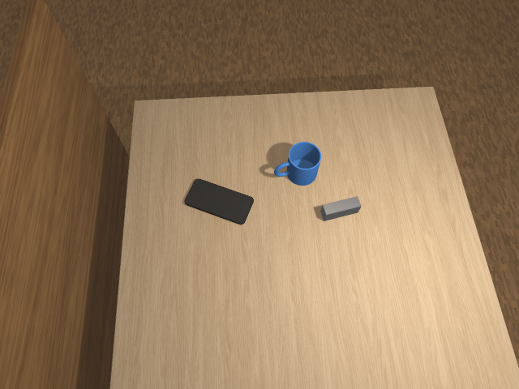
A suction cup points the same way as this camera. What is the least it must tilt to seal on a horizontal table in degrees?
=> 26
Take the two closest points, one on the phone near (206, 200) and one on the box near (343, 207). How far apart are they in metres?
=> 0.16
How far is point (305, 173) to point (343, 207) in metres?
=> 0.12
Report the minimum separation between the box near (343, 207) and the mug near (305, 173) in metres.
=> 0.08
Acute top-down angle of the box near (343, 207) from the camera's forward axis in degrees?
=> 75
